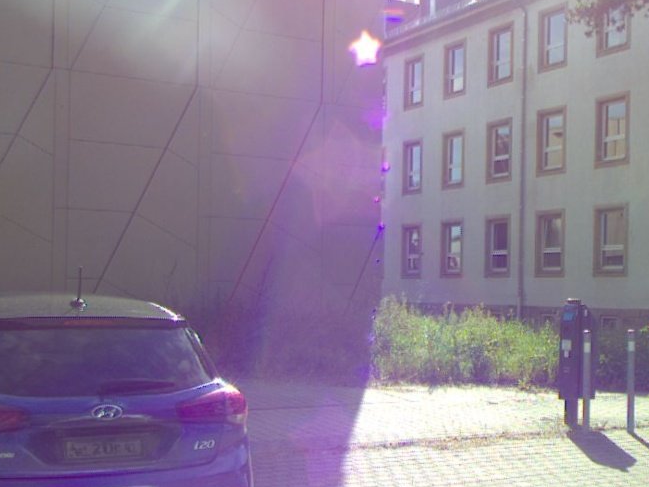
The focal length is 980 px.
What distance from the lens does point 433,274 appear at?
40.1m

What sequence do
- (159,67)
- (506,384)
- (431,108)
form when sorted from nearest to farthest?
(506,384) < (159,67) < (431,108)

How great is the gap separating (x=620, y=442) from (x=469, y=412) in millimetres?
1953

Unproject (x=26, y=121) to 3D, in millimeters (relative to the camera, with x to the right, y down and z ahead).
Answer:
(-5252, -2067, 17881)

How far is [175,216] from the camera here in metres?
19.1

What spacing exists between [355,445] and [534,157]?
1065 inches

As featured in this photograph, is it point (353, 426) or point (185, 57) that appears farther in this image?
point (185, 57)

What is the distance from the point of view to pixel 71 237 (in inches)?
717

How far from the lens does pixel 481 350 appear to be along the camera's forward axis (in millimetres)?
15390

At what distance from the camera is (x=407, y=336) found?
1641 cm

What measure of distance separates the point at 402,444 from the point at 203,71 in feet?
38.6

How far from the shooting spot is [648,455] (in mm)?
9040

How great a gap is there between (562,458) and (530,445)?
0.52 m

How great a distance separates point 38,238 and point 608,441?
11592 mm

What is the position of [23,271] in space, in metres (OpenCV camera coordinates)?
(-5.32, 0.49, 17.79)

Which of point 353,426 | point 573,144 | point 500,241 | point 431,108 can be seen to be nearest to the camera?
point 353,426

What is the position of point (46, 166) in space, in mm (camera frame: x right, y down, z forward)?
(-4963, -1317, 18047)

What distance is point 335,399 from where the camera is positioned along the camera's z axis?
12015 mm

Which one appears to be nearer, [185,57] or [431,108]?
[185,57]

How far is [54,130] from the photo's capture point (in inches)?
712

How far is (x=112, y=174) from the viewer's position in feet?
61.0

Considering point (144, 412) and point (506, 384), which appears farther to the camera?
point (506, 384)

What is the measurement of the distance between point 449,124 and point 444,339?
24506 millimetres
